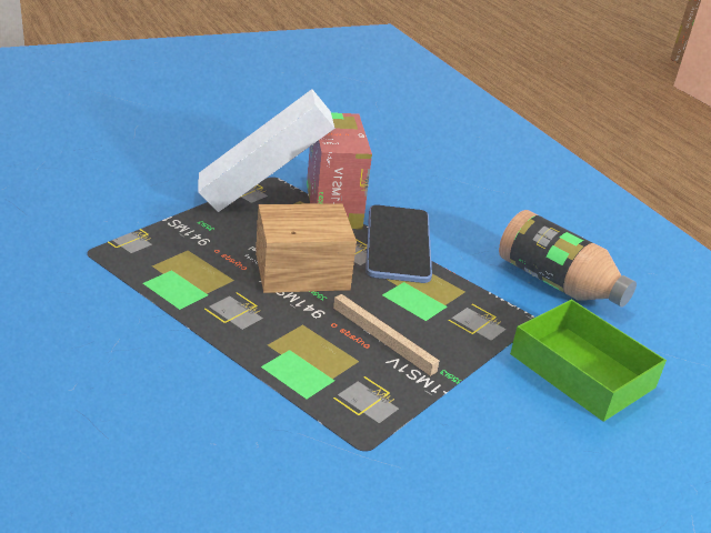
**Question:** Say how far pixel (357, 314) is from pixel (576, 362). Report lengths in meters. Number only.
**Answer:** 0.216

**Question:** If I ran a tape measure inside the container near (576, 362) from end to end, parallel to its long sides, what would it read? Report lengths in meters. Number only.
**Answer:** 0.109

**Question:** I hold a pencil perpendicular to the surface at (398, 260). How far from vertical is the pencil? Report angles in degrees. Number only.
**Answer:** 0

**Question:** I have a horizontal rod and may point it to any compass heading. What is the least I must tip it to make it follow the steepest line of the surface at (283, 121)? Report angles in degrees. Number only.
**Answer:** 41

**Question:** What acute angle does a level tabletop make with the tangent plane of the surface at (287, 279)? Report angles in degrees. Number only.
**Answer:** 90

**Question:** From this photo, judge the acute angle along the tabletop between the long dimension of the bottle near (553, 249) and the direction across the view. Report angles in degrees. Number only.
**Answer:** 44

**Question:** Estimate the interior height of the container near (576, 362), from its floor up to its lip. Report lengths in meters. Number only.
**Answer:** 0.032

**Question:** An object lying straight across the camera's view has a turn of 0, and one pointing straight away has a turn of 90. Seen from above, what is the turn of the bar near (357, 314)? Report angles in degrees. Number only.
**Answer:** 45

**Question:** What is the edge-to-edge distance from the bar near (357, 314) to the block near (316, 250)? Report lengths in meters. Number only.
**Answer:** 0.025

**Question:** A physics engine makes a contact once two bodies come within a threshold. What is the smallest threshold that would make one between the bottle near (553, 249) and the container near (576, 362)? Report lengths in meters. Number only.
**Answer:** 0.034

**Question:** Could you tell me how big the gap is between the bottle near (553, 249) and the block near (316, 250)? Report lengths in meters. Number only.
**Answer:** 0.172

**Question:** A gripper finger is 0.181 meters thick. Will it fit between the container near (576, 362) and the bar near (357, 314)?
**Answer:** No

